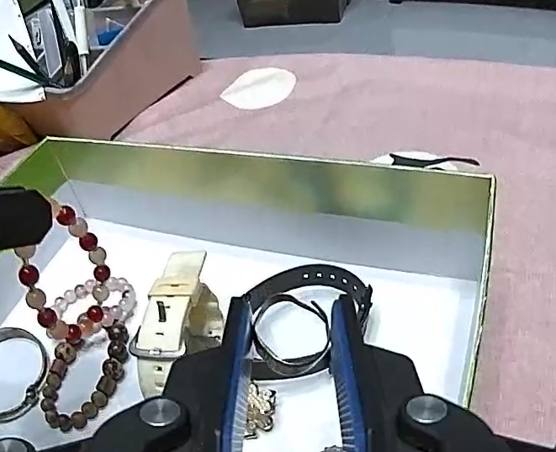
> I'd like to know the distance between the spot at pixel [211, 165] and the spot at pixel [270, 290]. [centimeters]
7.5
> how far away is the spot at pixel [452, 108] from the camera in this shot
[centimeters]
39.4
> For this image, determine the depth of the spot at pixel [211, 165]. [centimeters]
27.8
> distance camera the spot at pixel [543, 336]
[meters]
0.235
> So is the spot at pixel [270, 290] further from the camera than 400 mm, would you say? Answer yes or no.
No
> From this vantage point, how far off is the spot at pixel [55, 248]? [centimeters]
34.0
